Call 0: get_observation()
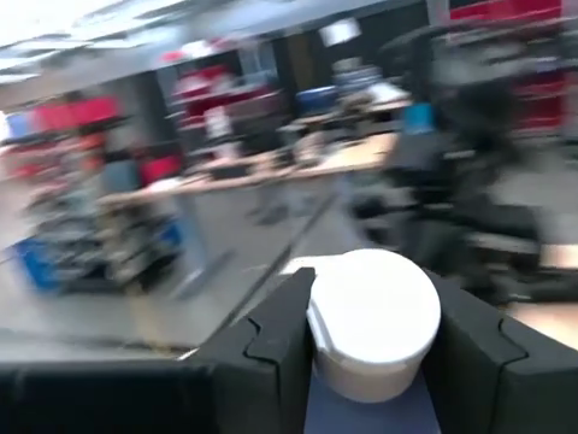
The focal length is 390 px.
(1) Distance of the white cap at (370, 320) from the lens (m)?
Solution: about 0.08m
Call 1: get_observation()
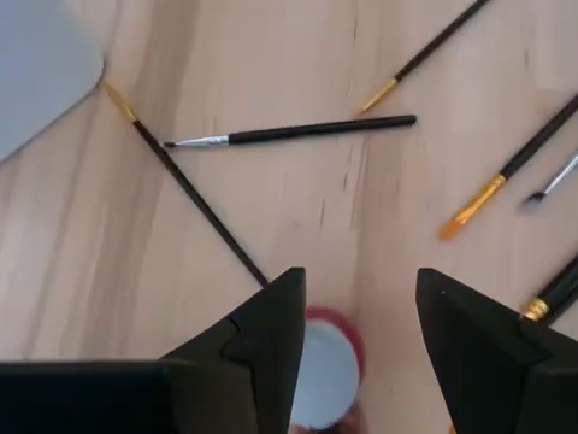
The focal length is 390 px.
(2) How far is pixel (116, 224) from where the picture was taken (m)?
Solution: about 0.22m
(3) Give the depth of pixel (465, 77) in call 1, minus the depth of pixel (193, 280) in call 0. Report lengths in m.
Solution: -2.73m
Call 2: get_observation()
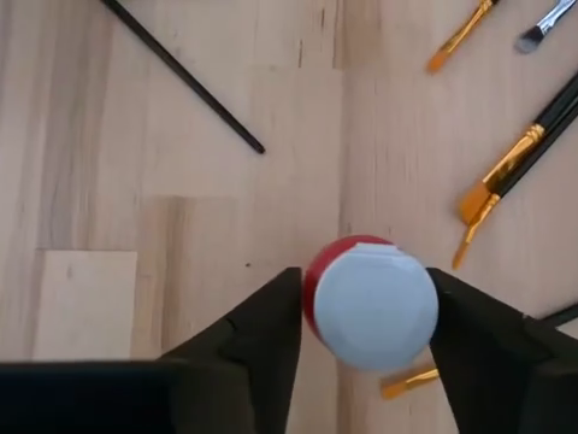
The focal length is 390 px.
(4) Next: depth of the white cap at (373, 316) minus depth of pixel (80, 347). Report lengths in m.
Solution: about -0.10m
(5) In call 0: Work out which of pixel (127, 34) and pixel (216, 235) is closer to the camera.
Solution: pixel (216, 235)
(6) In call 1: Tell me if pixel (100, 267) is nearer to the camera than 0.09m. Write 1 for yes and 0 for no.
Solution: 0
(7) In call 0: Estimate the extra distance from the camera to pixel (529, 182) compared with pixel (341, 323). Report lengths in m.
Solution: about 3.16m
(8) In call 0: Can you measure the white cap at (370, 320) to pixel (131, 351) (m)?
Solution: about 2.55m
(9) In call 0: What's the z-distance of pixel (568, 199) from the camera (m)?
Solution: about 2.76m
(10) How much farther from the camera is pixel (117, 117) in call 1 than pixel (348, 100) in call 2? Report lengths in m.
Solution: 0.05m
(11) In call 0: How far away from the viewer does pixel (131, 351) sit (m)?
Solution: about 2.34m
